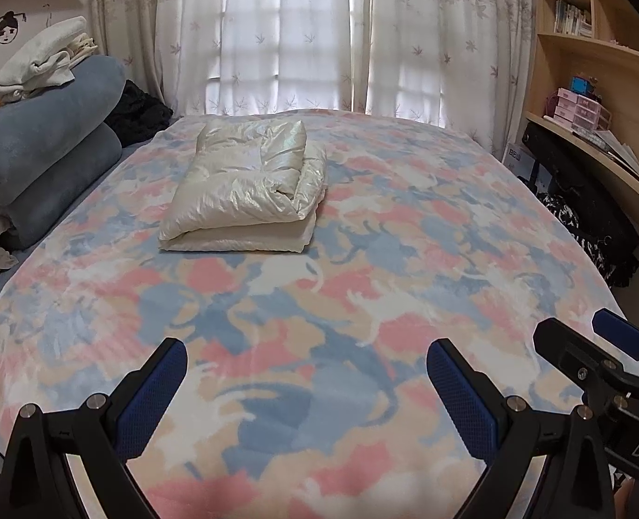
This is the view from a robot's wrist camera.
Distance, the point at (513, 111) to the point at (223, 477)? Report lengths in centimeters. ~176.0 cm
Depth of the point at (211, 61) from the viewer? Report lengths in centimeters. 116.9 cm, roughly.
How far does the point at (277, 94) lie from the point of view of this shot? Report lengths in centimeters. That's 132.2 cm.
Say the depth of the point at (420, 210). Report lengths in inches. 25.4 in from the camera.
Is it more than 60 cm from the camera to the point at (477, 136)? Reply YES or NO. YES
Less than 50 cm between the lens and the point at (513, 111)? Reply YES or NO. NO
